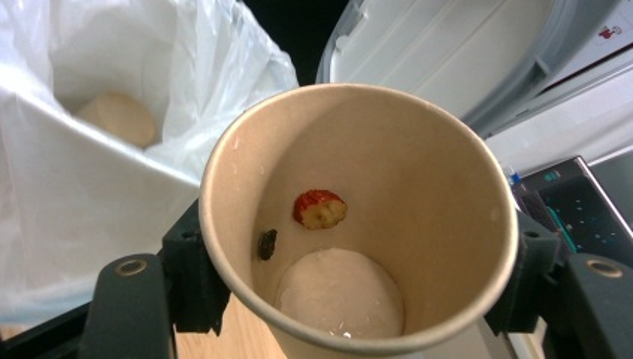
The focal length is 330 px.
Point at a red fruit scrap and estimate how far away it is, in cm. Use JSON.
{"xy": [320, 213], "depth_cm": 13.5}
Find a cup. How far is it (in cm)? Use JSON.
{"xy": [359, 141], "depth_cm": 11.1}
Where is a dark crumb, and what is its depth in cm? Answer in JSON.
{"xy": [269, 235], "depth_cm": 12.0}
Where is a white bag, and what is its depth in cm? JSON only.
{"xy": [97, 193], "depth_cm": 14.5}
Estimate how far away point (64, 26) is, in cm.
20.6
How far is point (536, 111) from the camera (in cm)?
120.8
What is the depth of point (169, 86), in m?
0.298
